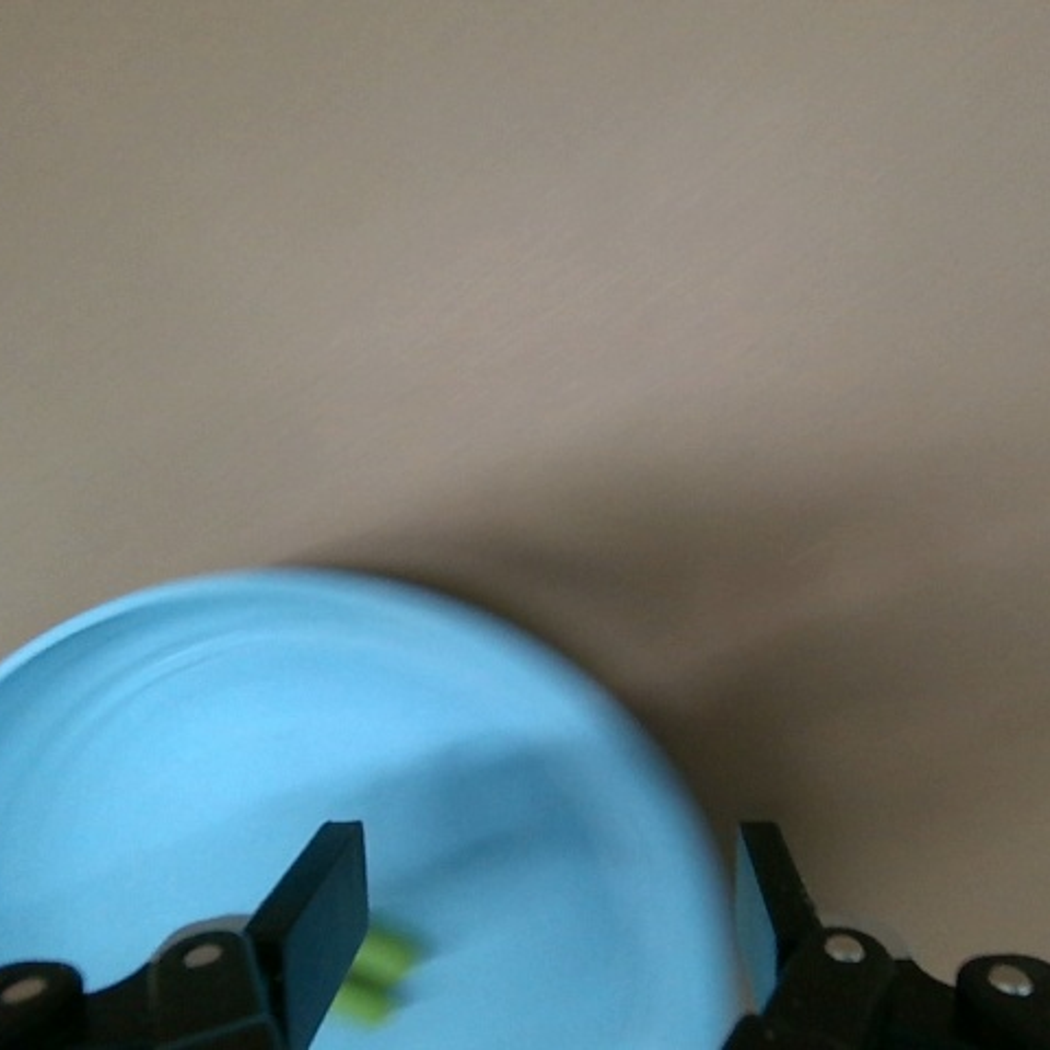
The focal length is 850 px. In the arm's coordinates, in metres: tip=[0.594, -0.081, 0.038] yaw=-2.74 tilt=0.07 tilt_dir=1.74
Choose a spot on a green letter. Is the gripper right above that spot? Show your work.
Green letter: at (386, 970)
Where the gripper would land: (562, 775)
Gap right in the picture: about -0.045 m
Gap up in the picture: about -0.052 m
Picture right, in the arm's axes = (cos(yaw), sin(yaw)) = (cos(-2.74), sin(-2.74)) = (-0.920, -0.391)
Picture up, in the arm's axes = (-sin(yaw), cos(yaw)) = (0.391, -0.920)
Move = gap right * picture right + gap up * picture up = -0.045 * (-0.920, -0.391) + (-0.052) * (0.391, -0.920) = (0.021, 0.065) m
Target = tip + move = (0.594, -0.081) + (0.021, 0.065) = (0.615, -0.016) m
Distance to move = sqrt(0.021^2 + 0.065^2) = 0.068 m
Lined up (within 0.02 m)? 0.068 >= 0.02, so no
